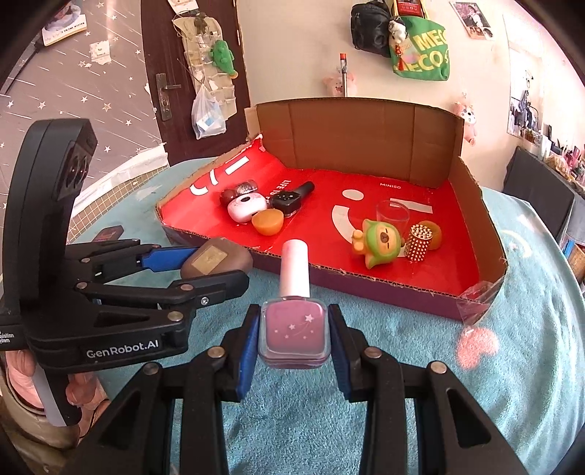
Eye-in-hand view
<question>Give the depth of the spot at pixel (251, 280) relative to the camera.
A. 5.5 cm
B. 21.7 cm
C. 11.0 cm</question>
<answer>B.</answer>
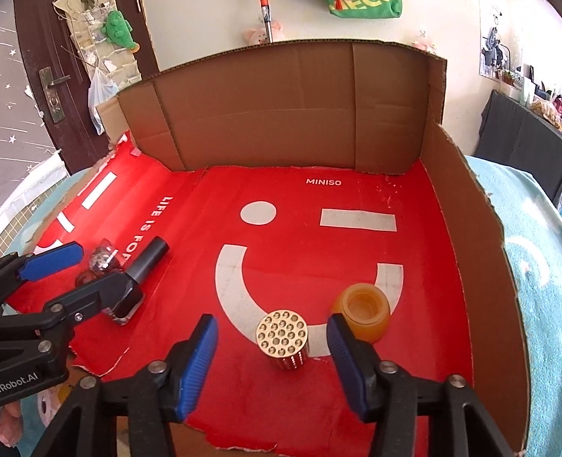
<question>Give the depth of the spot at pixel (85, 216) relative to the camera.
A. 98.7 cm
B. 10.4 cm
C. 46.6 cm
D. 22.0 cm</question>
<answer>D.</answer>
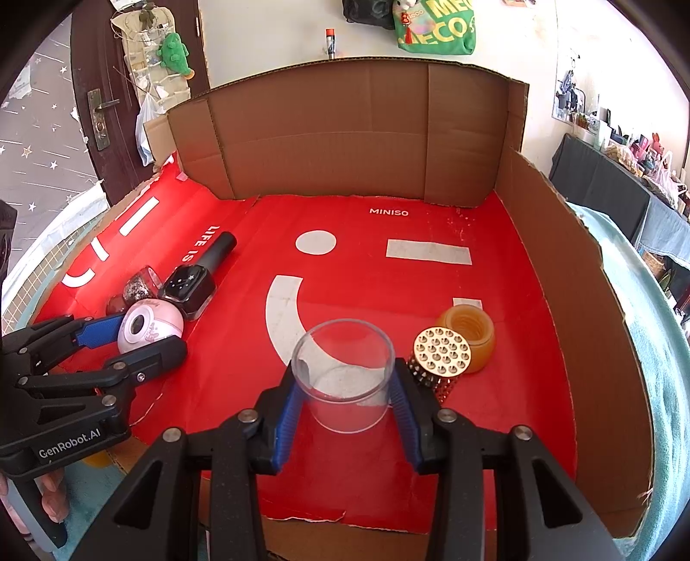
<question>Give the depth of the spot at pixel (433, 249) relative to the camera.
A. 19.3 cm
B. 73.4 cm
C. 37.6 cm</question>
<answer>A.</answer>
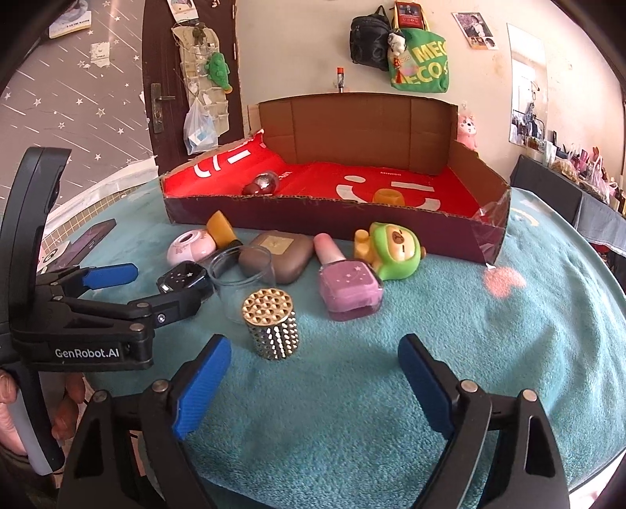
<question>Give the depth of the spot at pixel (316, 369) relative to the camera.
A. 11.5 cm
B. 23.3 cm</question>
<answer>A.</answer>
